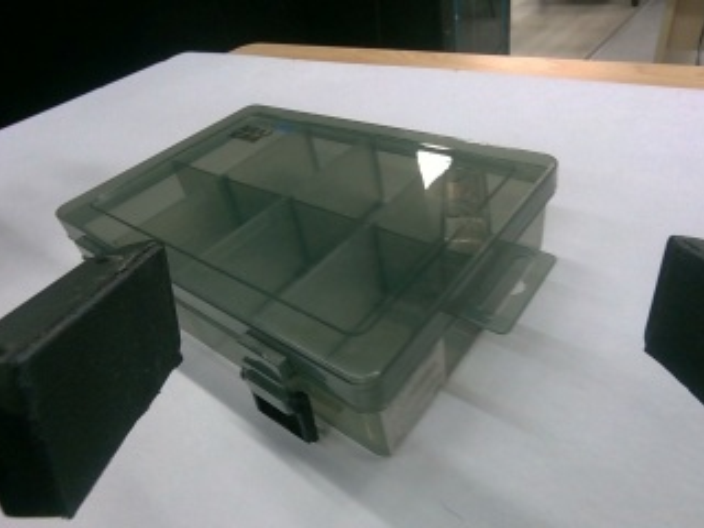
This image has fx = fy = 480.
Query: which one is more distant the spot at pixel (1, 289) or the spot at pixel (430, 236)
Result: spot at pixel (1, 289)
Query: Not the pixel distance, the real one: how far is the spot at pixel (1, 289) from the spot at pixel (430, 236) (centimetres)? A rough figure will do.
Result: 25
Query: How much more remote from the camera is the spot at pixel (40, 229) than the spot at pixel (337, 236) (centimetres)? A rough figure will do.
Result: 14
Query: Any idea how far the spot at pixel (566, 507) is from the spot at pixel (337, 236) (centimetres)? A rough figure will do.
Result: 12
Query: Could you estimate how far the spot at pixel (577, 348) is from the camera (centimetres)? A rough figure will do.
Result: 18
